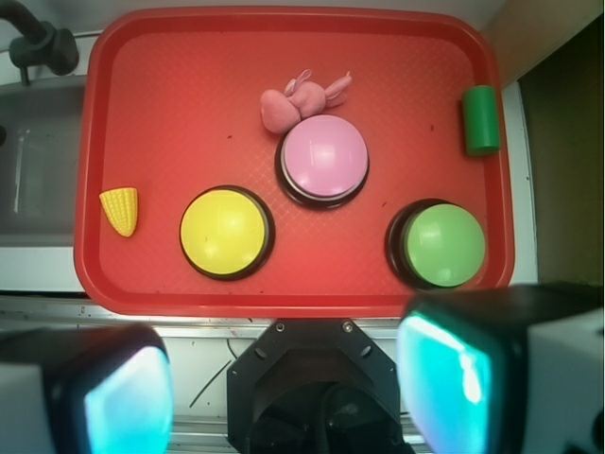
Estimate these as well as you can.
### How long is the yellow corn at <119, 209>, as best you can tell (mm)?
about 39 millimetres

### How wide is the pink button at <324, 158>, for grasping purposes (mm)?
about 73 millimetres

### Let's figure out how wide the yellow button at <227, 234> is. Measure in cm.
about 6.9 centimetres

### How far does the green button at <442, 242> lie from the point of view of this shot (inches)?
about 10.1 inches

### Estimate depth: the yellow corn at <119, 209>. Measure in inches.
about 10.4 inches

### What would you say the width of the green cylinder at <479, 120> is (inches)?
about 1.2 inches

